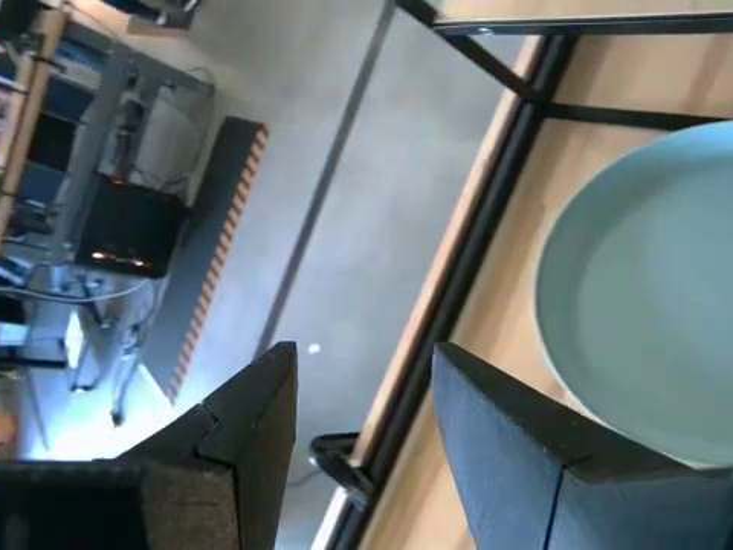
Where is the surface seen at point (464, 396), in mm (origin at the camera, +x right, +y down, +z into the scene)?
(17, 21, 89)

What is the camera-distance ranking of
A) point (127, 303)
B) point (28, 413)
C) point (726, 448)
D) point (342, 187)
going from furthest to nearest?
point (28, 413), point (127, 303), point (342, 187), point (726, 448)

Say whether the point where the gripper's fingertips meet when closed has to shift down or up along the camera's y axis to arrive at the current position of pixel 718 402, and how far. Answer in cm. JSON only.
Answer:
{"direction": "down", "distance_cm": 4.9}

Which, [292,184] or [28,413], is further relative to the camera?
[28,413]

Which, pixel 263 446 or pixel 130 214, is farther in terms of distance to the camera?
pixel 130 214

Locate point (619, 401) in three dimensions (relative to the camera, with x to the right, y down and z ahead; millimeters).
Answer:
(155, 78, 316)

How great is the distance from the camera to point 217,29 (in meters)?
2.910

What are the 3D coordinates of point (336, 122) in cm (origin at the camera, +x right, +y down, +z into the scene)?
(-12.1, -59.8, 194.8)

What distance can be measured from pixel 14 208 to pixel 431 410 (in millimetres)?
2810

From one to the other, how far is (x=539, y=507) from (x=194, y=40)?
361.8 centimetres

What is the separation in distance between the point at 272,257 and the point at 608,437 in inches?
81.37

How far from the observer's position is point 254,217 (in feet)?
7.333

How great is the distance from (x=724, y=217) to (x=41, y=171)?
2.868 meters

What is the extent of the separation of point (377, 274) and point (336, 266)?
210 millimetres

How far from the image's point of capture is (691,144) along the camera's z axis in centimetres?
30.3

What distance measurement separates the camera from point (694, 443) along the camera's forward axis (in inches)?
11.23

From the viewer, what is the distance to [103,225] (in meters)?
2.483

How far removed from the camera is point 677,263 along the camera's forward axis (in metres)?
0.309

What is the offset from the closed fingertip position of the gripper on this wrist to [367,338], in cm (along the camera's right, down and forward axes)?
(-0.2, 18.8, 152.1)

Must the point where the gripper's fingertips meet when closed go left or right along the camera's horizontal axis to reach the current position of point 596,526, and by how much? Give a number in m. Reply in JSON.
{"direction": "right", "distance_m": 0.024}

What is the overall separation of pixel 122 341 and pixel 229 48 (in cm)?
191.0

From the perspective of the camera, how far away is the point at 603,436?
69 mm

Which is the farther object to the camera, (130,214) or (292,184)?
(130,214)

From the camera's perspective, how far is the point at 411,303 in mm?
1528

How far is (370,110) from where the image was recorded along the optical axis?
182.4cm

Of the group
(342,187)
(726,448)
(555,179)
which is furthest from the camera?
(342,187)

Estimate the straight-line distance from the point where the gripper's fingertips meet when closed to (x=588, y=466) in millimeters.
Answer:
55
